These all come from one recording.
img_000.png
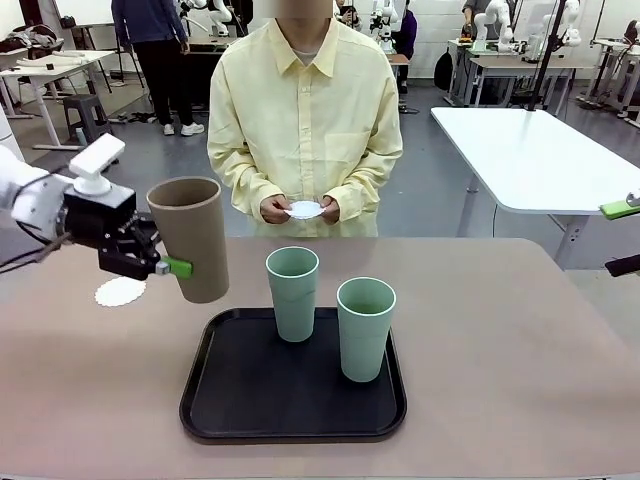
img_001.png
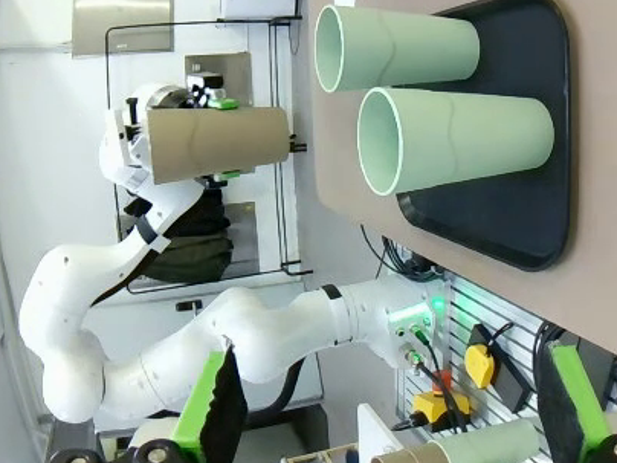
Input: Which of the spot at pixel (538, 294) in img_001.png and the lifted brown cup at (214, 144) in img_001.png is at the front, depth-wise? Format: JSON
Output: {"answer": "spot at pixel (538, 294) in img_001.png"}
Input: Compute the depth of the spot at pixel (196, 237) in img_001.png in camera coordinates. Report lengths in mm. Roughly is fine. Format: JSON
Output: {"answer_mm": 3874}
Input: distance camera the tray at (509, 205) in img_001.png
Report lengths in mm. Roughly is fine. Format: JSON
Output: {"answer_mm": 533}
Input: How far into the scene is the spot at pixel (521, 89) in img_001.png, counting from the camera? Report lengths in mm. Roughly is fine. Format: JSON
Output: {"answer_mm": 483}
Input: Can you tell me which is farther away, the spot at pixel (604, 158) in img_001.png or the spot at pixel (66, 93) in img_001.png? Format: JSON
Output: {"answer": "spot at pixel (66, 93) in img_001.png"}
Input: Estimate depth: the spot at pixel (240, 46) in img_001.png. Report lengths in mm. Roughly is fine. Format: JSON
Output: {"answer_mm": 4007}
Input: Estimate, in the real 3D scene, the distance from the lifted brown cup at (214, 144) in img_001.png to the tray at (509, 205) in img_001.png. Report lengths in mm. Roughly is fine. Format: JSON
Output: {"answer_mm": 348}
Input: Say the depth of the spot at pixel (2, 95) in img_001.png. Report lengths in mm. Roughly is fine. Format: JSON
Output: {"answer_mm": 3785}
